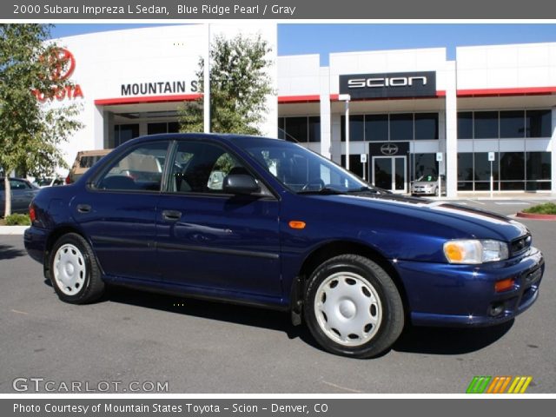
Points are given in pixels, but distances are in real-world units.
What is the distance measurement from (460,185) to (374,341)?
103 feet

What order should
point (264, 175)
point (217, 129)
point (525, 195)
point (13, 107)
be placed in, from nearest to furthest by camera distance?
point (264, 175) < point (13, 107) < point (217, 129) < point (525, 195)

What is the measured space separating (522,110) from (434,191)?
7.63 metres

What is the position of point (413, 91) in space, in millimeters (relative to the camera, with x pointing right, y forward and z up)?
(7471, 28922, 6462)

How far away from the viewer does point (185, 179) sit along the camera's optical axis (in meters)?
4.58

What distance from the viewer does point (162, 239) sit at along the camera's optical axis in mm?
4461

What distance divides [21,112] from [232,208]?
1193cm

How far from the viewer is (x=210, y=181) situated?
14.6 feet

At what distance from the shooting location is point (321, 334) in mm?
3826

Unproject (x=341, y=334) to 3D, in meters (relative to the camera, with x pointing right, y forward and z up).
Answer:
(0.46, 3.76, -0.90)

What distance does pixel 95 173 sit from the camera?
5.16 m

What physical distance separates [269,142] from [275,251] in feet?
4.13

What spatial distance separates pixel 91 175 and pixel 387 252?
10.2ft

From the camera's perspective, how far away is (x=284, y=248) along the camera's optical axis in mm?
3902

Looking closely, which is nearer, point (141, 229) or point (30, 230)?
point (141, 229)

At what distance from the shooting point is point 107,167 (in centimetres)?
513

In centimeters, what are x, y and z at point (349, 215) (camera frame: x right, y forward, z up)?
(51, 372, -5)

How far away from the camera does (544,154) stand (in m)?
32.3

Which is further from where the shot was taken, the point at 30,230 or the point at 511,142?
the point at 511,142

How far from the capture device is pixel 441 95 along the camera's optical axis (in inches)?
1147

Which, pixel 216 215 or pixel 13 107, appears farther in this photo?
pixel 13 107

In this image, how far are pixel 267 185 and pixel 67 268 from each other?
8.00 ft

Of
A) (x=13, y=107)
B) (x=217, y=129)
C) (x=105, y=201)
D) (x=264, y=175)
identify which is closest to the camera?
(x=264, y=175)
